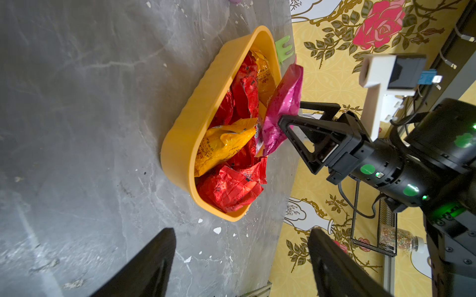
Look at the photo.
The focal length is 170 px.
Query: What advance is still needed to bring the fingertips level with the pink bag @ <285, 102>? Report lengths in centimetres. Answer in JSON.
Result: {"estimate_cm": 15.2}
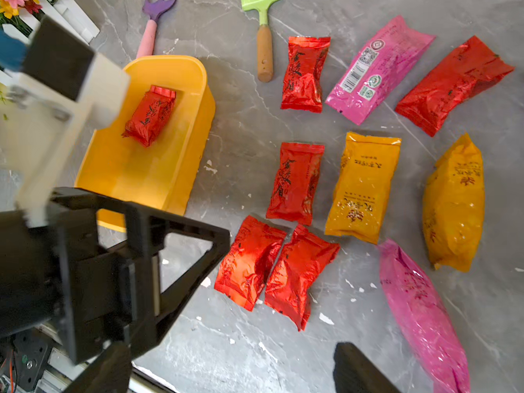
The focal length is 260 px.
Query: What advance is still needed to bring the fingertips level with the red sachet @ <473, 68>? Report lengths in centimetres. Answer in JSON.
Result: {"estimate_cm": 24.5}
